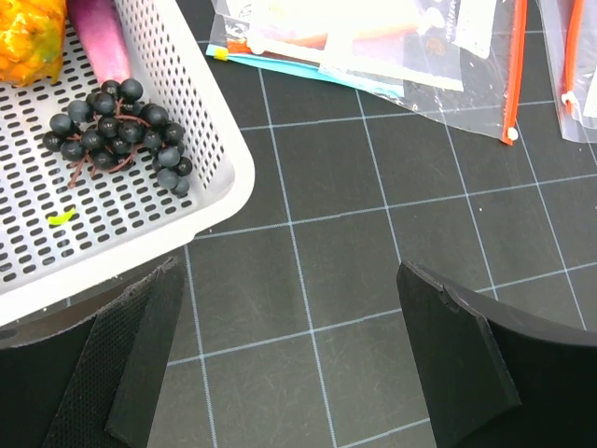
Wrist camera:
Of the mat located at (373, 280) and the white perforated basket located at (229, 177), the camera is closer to the white perforated basket.
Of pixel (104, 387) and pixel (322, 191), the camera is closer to pixel (104, 387).
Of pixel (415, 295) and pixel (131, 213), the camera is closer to pixel (415, 295).
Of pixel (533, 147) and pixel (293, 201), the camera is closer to pixel (293, 201).
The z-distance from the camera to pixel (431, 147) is 17 inches.
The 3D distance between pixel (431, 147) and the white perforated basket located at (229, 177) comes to 10 inches.
